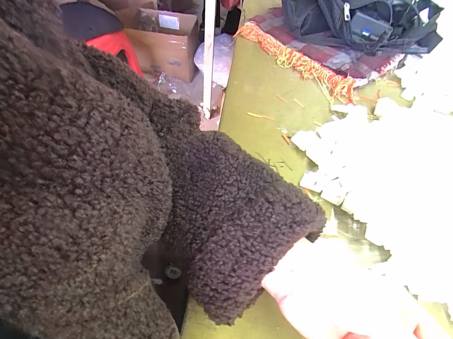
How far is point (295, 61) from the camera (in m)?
0.481
